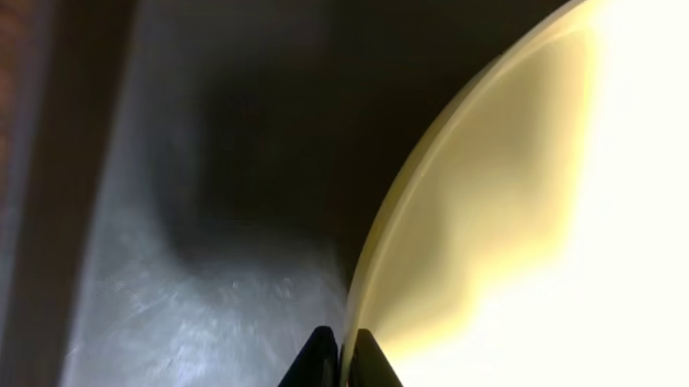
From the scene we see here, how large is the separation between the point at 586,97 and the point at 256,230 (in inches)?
4.07

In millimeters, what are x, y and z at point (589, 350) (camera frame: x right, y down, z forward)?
(86, 56, 143)

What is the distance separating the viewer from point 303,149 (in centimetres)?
10.9

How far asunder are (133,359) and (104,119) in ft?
0.21

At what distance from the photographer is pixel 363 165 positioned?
0.374 ft

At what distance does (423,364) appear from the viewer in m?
0.12

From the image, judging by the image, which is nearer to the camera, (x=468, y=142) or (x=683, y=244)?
(x=468, y=142)

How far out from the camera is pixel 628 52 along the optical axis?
0.12 m

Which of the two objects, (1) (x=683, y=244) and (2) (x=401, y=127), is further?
(1) (x=683, y=244)

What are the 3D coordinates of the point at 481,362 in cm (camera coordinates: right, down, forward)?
(4.3, 5.4, 12.9)

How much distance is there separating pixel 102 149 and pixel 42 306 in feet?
0.14

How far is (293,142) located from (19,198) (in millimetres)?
65

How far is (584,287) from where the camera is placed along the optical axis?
0.451 ft

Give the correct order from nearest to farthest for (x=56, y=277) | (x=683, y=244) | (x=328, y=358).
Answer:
(x=328, y=358)
(x=56, y=277)
(x=683, y=244)

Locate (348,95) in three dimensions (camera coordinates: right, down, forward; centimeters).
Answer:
(0.1, -2.6, 10.9)

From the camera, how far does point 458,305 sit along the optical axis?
0.12 m

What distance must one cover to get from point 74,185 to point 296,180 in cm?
5.3

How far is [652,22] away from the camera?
12.2cm

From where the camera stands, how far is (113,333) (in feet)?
0.35

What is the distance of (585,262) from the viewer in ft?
0.44

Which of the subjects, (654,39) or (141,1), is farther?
(654,39)

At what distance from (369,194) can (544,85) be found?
0.06 meters

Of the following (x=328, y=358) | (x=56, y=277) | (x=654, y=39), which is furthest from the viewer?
(x=654, y=39)
